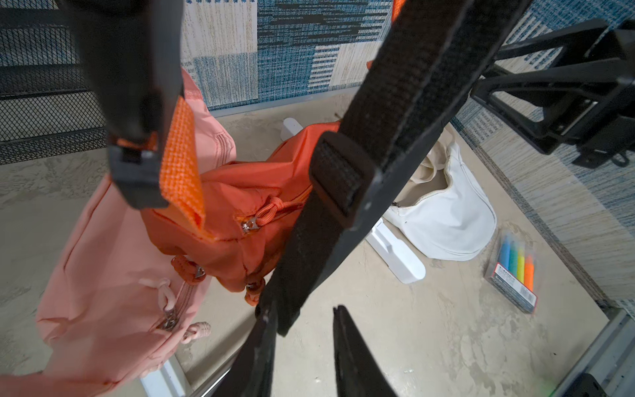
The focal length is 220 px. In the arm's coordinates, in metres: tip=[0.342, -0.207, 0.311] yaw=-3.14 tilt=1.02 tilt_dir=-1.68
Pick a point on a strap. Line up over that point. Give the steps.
Strap: pixel (345, 196)
Going straight down, the gripper lands at: (271, 331)
Error right in the image ≈ 0.001 m
Error up in the image ≈ 0.027 m
Image right, in the arm's axes = (cos(yaw), sin(yaw)) = (cos(-3.14), sin(-3.14)) = (-1.000, -0.002)
Image up, in the arm's axes = (-sin(yaw), cos(yaw)) = (0.002, -1.000)
Move = error right × image right + error up × image up = 0.001 × (-1.000, -0.002) + 0.027 × (0.002, -1.000) = (-0.001, -0.027) m
Target = tip + move = (0.342, -0.207) + (-0.001, -0.027) = (0.341, -0.234) m
Length of the move = √((-0.001)² + (-0.027)²) = 0.027 m
Lined up already (within 0.02 m)? 0.027 ≥ 0.02, so no
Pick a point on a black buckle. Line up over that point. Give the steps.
Black buckle: pixel (345, 175)
Going straight down, the gripper lands at: (271, 331)
Error right in the image ≈ 0.001 m
Error up in the image ≈ 0.033 m
Image right, in the arm's axes = (cos(yaw), sin(yaw)) = (cos(-3.14), sin(-3.14)) = (-1.000, -0.002)
Image up, in the arm's axes = (-sin(yaw), cos(yaw)) = (0.002, -1.000)
Move = error right × image right + error up × image up = 0.001 × (-1.000, -0.002) + 0.033 × (0.002, -1.000) = (-0.001, -0.033) m
Target = tip + move = (0.342, -0.207) + (-0.001, -0.033) = (0.341, -0.240) m
Length of the move = √((-0.001)² + (-0.033)²) = 0.033 m
Lined up already (within 0.02 m)? 0.033 ≥ 0.02, so no
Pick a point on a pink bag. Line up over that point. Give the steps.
Pink bag: pixel (113, 334)
Going straight down, the gripper lands at: (271, 331)
Error right in the image ≈ -0.126 m
Error up in the image ≈ -0.005 m
Image right, in the arm's axes = (cos(yaw), sin(yaw)) = (cos(-3.14), sin(-3.14)) = (-1.000, -0.002)
Image up, in the arm's axes = (-sin(yaw), cos(yaw)) = (0.002, -1.000)
Move = error right × image right + error up × image up = -0.126 × (-1.000, -0.002) + (-0.005) × (0.002, -1.000) = (0.126, 0.005) m
Target = tip + move = (0.342, -0.207) + (0.126, 0.005) = (0.468, -0.202) m
Length of the move = √(0.126² + 0.005²) = 0.126 m
Lined up already (within 0.02 m)? 0.126 ≥ 0.02, so no
